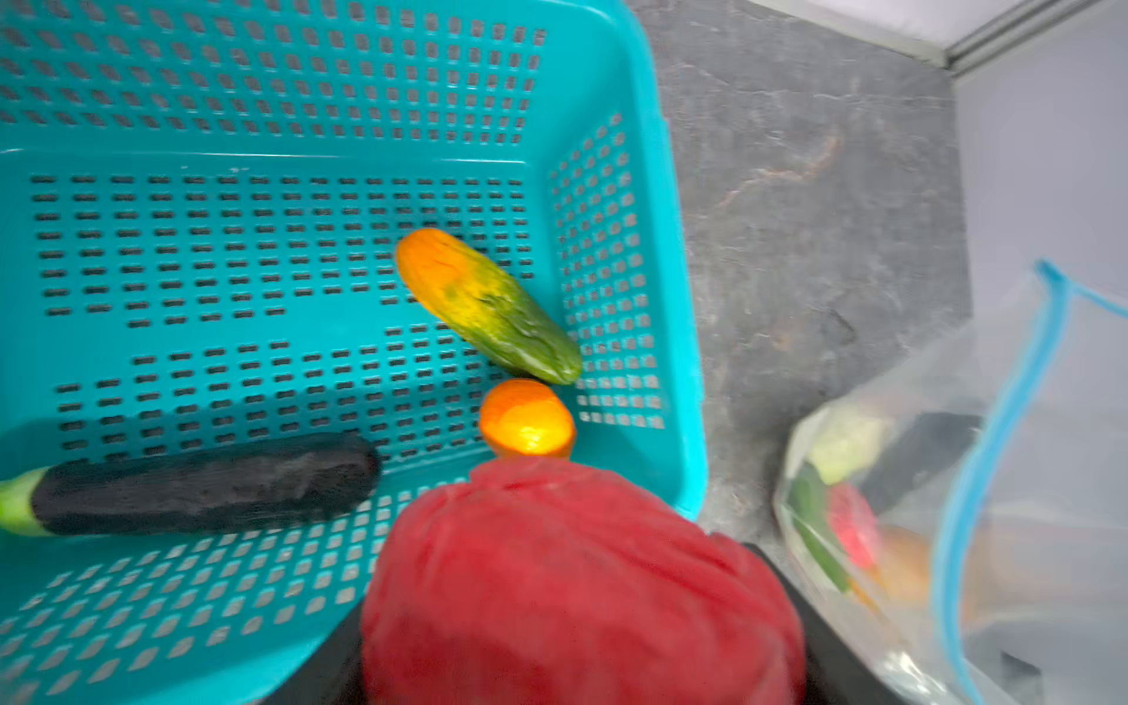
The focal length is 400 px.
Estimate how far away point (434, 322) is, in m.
0.26
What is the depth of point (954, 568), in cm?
13.3
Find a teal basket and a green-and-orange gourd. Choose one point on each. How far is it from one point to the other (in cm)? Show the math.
Teal basket: at (232, 145), depth ≈ 22.2 cm
Green-and-orange gourd: at (452, 277), depth ≈ 22.3 cm
Gap in the image plane ≈ 14.2 cm
Depth gap = 22.3 - 22.2 = 0.1 cm
Total distance = sqrt(gap in the image plane^2 + depth gap^2) = sqrt(14.2^2 + 0.1^2) = 14.2 cm
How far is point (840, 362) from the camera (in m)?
0.39
